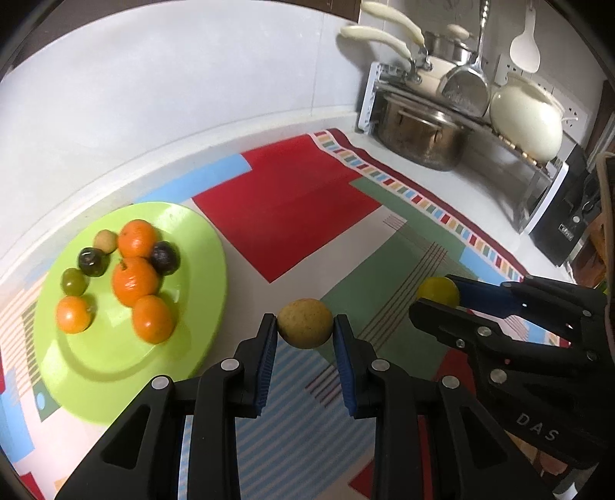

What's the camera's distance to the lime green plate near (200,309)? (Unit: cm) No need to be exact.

15

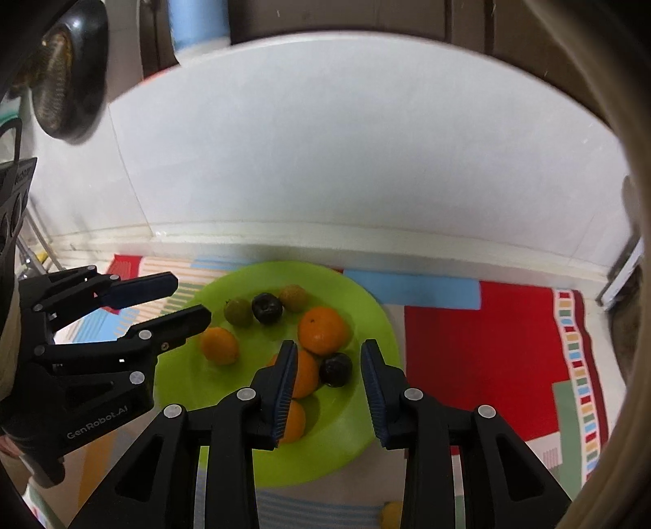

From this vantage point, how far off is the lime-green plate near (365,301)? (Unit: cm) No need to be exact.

23

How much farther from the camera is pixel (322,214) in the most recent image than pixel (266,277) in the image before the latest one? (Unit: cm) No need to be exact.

5

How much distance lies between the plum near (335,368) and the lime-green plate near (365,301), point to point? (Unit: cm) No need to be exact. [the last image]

8

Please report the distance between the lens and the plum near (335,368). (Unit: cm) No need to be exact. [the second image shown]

18

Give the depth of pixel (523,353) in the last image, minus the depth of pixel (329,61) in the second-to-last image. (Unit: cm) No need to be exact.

-9

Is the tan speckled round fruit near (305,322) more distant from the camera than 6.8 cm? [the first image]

yes

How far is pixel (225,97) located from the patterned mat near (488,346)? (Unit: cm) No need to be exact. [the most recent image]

34

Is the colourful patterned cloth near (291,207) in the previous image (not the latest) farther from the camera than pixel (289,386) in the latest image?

yes

